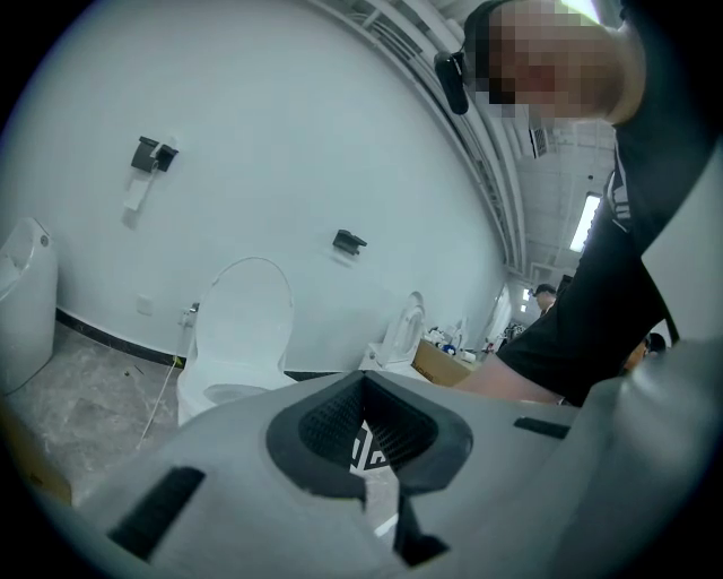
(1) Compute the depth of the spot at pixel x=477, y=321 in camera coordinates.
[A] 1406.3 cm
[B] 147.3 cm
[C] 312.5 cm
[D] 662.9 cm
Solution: [C] 312.5 cm
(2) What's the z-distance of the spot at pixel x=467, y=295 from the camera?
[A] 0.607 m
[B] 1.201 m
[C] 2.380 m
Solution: [C] 2.380 m
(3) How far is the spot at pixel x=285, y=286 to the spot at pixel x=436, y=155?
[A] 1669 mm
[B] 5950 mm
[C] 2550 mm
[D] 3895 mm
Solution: [A] 1669 mm
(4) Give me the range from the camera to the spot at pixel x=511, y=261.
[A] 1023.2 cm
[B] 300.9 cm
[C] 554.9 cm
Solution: [B] 300.9 cm
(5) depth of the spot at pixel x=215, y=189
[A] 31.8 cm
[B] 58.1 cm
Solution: [B] 58.1 cm
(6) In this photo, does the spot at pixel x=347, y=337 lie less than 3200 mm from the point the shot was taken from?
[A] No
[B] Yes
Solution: [B] Yes
